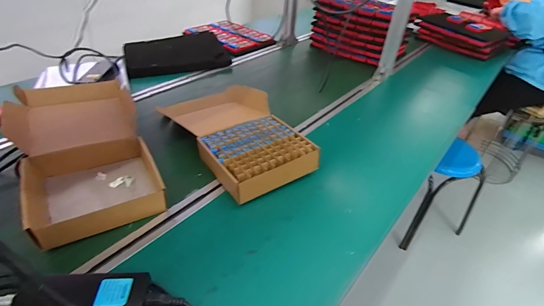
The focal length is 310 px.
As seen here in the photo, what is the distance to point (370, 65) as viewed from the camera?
1.202 m

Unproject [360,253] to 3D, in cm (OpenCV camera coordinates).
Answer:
(15.4, 17.6, 52.4)

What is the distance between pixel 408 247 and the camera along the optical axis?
1429 millimetres

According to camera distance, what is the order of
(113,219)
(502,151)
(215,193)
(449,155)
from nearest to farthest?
(113,219) < (215,193) < (449,155) < (502,151)

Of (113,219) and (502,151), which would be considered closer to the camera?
(113,219)

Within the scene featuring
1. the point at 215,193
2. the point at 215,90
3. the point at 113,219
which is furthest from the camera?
the point at 215,90

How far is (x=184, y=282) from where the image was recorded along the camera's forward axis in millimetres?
475

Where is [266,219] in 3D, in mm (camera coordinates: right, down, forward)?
(-9, 127, 582)

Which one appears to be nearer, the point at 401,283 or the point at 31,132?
the point at 31,132

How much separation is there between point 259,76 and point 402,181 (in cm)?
74.1

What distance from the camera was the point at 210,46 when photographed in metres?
1.151

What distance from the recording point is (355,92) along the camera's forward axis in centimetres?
101.3

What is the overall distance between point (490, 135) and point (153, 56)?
1914 mm

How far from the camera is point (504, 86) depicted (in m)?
1.641

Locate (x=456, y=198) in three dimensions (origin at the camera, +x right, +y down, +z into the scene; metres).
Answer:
(0.891, 0.220, 1.451)

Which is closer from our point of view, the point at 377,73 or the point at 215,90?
the point at 215,90

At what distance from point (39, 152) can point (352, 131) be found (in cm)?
71.1

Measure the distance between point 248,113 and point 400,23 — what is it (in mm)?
652

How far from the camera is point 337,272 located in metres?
0.497

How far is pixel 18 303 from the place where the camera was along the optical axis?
15.55 inches

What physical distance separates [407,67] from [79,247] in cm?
126.2

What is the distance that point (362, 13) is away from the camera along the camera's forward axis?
1152mm

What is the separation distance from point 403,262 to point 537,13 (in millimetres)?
1281
